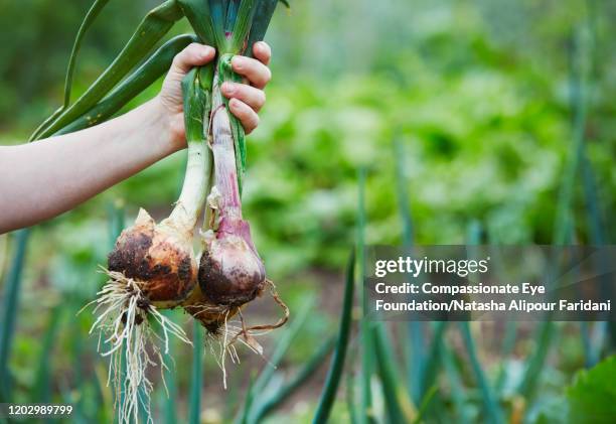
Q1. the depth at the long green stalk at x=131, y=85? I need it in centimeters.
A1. 90.6

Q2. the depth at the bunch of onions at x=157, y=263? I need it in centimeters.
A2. 77.8

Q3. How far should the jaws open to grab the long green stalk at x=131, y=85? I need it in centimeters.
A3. 1.8

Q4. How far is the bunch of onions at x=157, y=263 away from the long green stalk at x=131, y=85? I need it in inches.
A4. 8.0

